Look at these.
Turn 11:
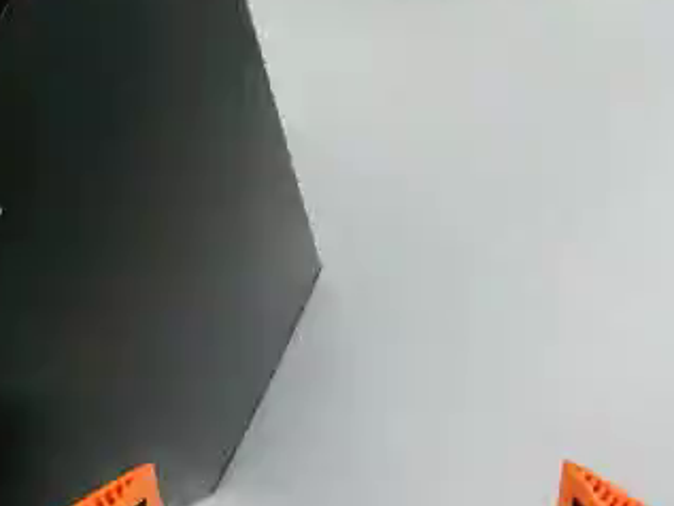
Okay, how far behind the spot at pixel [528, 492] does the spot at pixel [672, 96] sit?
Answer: 23.3 centimeters
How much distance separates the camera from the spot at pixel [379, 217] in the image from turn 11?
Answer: 100.7 centimeters
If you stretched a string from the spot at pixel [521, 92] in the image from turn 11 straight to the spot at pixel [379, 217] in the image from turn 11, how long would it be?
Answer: 38.2 centimeters
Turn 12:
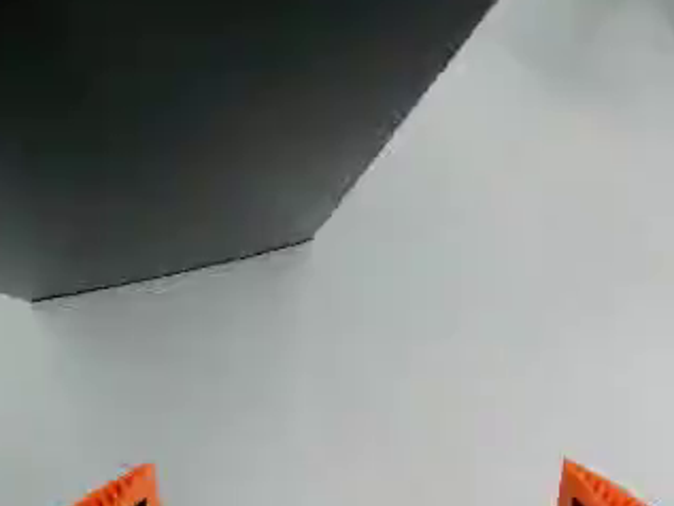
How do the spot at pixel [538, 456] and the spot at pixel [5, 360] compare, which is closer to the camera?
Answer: the spot at pixel [5, 360]
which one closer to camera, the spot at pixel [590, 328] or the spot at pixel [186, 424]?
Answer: the spot at pixel [186, 424]
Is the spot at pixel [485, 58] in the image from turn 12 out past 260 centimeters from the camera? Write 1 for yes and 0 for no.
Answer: 0
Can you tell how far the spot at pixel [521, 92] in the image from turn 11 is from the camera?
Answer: 107.8 centimeters
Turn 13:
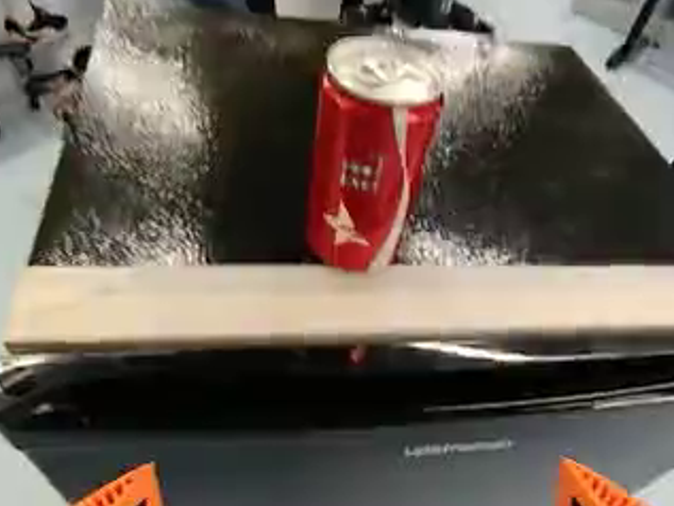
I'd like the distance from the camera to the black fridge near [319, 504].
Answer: 32.7 centimeters
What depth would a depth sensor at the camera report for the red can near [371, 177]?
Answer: 25.9 centimeters
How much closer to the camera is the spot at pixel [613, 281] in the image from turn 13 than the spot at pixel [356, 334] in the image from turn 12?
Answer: 59.7 centimeters
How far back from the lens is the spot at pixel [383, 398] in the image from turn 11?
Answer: 89.5 centimeters
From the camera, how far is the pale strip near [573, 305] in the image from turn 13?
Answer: 30.6 centimeters
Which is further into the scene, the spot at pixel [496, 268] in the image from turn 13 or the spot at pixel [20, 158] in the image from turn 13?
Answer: the spot at pixel [20, 158] in the image from turn 13
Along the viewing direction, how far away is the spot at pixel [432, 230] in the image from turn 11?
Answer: 99.5 centimeters
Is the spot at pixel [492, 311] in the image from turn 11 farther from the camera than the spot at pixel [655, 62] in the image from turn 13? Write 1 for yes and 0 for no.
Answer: 0
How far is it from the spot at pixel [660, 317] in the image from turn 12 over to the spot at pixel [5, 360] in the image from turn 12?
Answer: 127.1 centimeters
